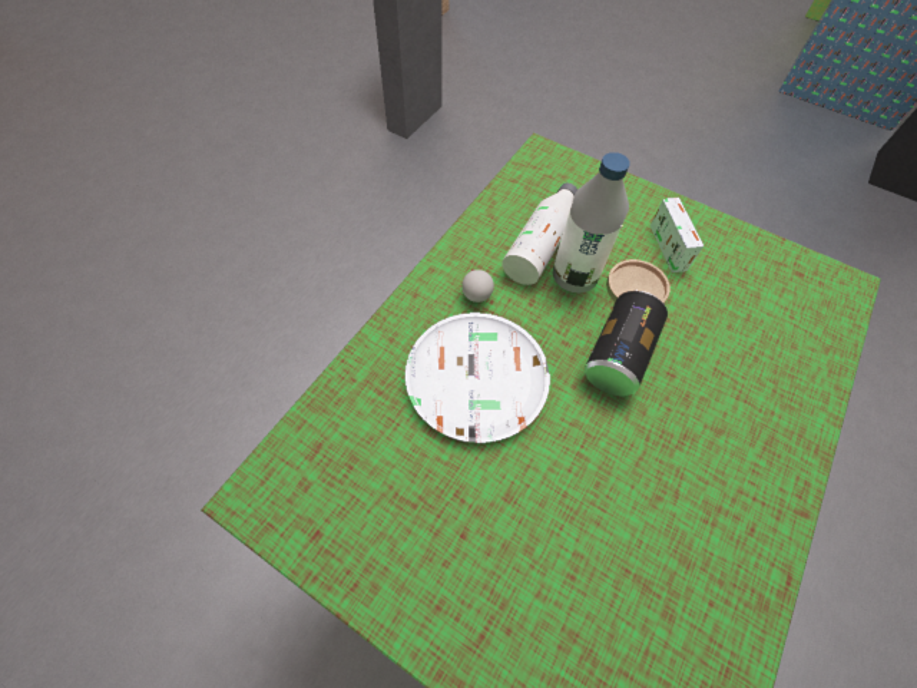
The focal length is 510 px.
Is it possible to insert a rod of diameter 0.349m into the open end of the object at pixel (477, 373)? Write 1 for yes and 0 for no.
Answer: 0
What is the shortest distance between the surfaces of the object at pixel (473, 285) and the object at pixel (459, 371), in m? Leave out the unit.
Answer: 0.018
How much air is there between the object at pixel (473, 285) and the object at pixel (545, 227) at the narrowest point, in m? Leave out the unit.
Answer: 0.028
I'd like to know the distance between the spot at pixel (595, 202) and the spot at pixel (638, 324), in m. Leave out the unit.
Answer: 0.151
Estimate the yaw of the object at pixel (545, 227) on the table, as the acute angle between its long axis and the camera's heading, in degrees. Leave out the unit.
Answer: 26
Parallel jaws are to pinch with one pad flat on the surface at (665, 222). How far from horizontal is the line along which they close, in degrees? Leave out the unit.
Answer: 1
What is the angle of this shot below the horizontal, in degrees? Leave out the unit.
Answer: 60
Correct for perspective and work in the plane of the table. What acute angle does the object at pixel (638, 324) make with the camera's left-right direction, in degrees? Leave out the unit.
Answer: 61
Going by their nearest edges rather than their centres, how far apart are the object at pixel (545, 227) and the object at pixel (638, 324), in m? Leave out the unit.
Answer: 0.103
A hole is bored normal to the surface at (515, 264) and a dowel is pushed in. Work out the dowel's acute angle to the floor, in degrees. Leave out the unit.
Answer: 0
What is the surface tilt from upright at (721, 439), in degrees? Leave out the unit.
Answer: 90
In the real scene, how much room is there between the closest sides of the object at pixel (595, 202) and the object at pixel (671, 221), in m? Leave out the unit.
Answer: 0.104
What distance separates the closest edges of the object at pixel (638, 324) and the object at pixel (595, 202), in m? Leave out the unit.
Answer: 0.043
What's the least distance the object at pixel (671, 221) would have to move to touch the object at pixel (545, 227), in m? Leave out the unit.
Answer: 0.116
